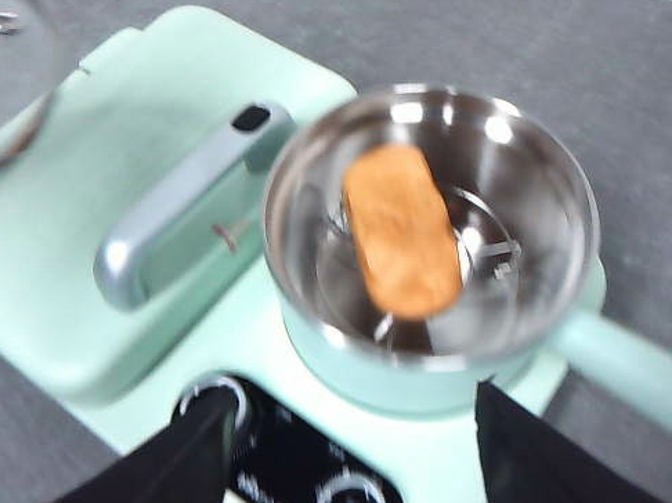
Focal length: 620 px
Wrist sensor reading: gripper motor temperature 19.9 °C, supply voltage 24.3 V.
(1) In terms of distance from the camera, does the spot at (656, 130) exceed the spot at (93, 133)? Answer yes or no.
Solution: yes
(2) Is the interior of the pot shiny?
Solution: Yes, the interior of the pot is shiny.
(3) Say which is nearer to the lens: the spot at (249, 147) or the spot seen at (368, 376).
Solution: That's the spot seen at (368, 376).
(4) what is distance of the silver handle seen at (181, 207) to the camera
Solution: About 314mm from the camera.
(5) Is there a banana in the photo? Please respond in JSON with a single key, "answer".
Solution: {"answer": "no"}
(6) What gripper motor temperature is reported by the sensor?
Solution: 19.9 °C
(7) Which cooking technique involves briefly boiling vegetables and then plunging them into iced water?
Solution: Blanching
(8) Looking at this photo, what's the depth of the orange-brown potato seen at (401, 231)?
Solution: 287mm or so.
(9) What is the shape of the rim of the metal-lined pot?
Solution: The rim of the pot is round.
